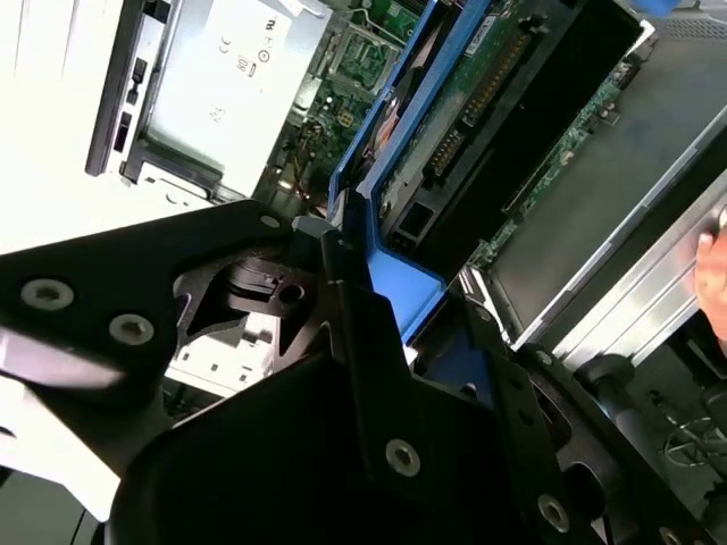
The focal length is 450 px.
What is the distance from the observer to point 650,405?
1665mm

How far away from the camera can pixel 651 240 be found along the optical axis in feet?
1.000

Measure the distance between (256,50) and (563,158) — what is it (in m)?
0.309

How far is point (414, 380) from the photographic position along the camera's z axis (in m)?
0.081

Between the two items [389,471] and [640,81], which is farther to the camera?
[640,81]

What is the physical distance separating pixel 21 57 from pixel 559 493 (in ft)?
1.113

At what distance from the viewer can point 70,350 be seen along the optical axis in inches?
2.41

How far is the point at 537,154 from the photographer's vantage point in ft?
0.395

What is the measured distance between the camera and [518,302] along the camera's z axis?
409 millimetres

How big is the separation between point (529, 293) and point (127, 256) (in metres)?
0.370

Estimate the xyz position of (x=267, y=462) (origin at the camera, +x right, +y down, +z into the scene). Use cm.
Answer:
(-1.3, 2.7, 6.3)

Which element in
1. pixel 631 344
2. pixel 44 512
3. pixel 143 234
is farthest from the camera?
pixel 44 512

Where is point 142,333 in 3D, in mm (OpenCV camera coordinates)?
(-33, 10, 68)

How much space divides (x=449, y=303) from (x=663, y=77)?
0.356 metres

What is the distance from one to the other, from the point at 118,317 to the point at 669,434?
214.6 centimetres

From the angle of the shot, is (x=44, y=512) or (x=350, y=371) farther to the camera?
(x=44, y=512)

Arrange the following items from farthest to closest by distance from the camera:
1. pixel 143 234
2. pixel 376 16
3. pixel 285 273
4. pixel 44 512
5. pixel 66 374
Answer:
pixel 44 512
pixel 376 16
pixel 285 273
pixel 143 234
pixel 66 374

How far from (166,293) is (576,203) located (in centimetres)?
39.2

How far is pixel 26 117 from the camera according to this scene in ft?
0.925

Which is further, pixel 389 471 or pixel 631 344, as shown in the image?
pixel 631 344

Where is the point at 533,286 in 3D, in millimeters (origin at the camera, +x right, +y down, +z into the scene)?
(151, 14, 394)

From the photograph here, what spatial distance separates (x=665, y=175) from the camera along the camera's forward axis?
28.9cm

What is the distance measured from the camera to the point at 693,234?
0.492 m
